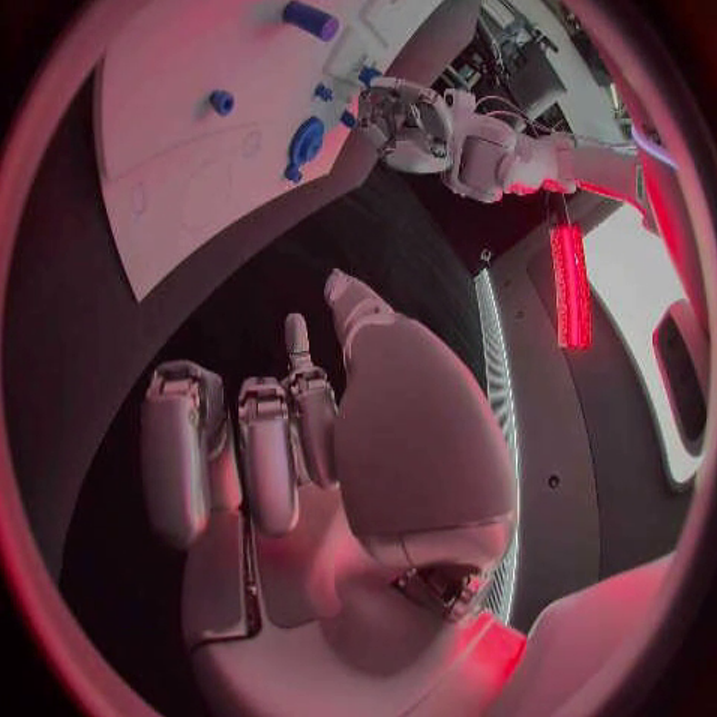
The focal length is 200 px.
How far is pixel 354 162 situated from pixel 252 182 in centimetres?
38.6

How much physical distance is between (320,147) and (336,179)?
0.247 meters

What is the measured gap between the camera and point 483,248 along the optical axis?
243.7cm

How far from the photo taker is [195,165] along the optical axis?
3.96 inches

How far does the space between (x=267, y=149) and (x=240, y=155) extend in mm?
40

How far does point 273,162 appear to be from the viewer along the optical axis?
19.1 cm

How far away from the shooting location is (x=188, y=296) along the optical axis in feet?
0.685

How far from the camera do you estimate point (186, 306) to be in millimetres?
217

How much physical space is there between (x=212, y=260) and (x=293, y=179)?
0.475 ft

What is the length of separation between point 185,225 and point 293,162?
156 mm

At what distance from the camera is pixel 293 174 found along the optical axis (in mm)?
230

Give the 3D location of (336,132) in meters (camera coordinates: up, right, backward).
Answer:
(0.300, -0.033, -0.256)

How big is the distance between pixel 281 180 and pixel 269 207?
51 mm

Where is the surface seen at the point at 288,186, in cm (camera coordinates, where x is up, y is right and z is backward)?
(21.5, -10.7, -26.2)

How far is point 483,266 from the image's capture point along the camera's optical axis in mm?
2585

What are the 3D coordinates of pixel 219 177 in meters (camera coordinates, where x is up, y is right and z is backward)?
(0.137, -0.129, -0.134)

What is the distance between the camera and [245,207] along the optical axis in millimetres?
205

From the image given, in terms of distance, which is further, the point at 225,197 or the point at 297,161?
the point at 297,161

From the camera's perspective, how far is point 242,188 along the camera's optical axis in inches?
6.88
